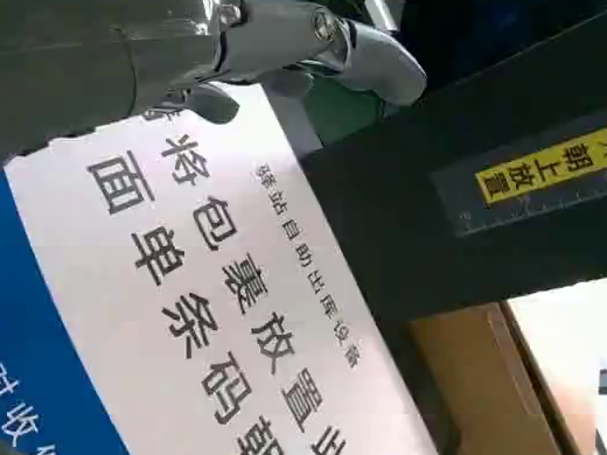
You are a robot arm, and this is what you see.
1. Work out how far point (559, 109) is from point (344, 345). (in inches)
approximately 7.6 inches
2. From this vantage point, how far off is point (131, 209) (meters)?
approximately 0.242 meters
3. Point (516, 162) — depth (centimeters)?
approximately 28.8 centimeters
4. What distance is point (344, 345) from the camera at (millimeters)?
approximately 333 millimeters
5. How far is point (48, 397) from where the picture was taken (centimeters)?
approximately 18.3 centimeters
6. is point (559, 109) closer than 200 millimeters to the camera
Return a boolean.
false
